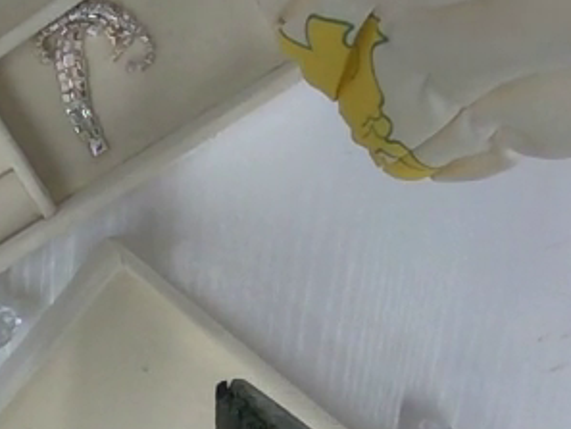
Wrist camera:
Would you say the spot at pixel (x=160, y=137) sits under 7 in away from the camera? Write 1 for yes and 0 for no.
0
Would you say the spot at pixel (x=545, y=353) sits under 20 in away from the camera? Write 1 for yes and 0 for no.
1
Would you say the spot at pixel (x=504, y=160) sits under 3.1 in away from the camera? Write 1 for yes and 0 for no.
0
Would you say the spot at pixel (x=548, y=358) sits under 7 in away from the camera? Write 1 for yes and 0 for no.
0
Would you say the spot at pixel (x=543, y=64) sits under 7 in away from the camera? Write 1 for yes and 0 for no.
1
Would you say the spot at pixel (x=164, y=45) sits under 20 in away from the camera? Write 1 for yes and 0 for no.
1
